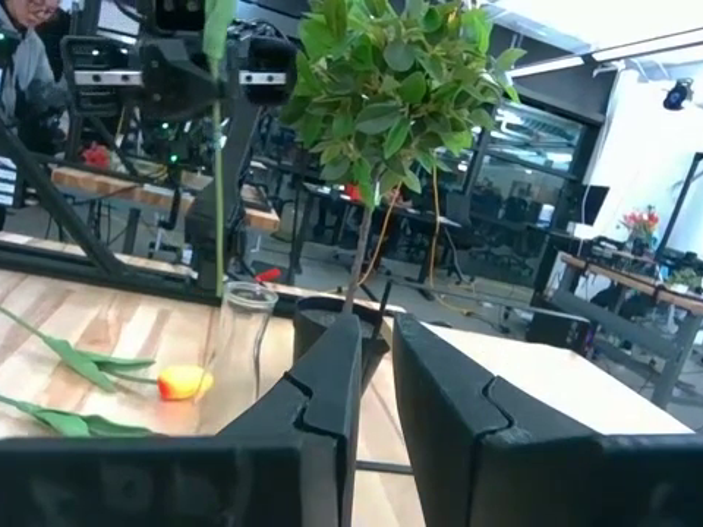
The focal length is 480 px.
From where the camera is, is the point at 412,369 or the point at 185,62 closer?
the point at 412,369

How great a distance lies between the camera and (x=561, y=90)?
506.2 cm

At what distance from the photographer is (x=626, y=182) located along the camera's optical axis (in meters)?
4.86

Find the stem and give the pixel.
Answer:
(218, 174)

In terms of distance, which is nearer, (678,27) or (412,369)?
(412,369)

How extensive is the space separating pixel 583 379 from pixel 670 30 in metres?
4.76

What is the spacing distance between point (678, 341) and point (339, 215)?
9.200 feet

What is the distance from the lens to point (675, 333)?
2.98 meters

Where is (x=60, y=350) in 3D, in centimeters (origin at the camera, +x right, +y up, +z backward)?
(-30.6, -9.2, -49.3)

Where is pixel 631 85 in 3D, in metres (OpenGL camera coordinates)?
(2.848, 1.810, -4.860)

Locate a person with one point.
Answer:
(18,24)

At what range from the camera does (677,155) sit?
463.6 cm

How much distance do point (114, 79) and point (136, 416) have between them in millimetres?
288

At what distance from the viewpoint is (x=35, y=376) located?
1.442 feet

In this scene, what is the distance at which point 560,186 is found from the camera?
506.3 cm

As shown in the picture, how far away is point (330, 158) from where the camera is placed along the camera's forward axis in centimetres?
45.3

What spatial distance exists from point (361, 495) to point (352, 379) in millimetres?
376

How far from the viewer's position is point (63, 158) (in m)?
1.67

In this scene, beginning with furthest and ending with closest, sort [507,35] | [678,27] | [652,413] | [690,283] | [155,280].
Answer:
[507,35] → [678,27] → [690,283] → [155,280] → [652,413]
